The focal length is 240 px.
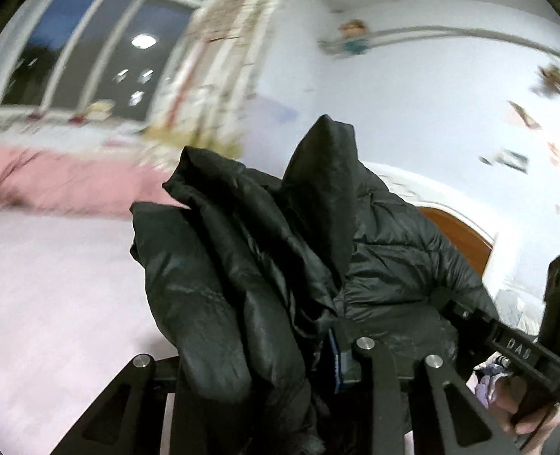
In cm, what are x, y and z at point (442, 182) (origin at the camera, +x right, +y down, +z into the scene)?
(79.8, -23.5, 94.4)

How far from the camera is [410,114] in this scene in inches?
42.68

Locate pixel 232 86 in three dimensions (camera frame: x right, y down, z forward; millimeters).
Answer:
(-260, -773, 1100)

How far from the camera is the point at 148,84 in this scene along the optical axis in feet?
3.438

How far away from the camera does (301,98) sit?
5.171 feet

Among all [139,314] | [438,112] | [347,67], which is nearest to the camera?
[139,314]

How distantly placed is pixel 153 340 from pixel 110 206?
0.688 m

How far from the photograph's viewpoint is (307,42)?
55.88 inches

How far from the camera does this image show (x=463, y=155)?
2.821 ft

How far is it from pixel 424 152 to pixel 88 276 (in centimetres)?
144.2

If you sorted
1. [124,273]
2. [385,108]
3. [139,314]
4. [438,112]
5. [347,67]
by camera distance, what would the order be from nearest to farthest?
1. [139,314]
2. [124,273]
3. [438,112]
4. [385,108]
5. [347,67]

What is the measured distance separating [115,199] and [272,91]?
1.202 metres

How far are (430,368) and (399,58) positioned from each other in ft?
5.804

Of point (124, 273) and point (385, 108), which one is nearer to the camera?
point (124, 273)

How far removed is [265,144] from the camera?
1540 mm

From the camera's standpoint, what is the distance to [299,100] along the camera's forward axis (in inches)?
61.96

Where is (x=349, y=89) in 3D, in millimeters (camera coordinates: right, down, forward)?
(487, -984, 1409)

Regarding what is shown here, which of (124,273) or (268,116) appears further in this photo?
(268,116)

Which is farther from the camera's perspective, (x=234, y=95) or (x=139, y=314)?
(x=234, y=95)

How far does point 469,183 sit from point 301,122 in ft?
4.083

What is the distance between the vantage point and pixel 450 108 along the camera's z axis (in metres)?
0.904

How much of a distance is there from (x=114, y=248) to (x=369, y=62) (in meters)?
1.834

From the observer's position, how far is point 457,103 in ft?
2.849
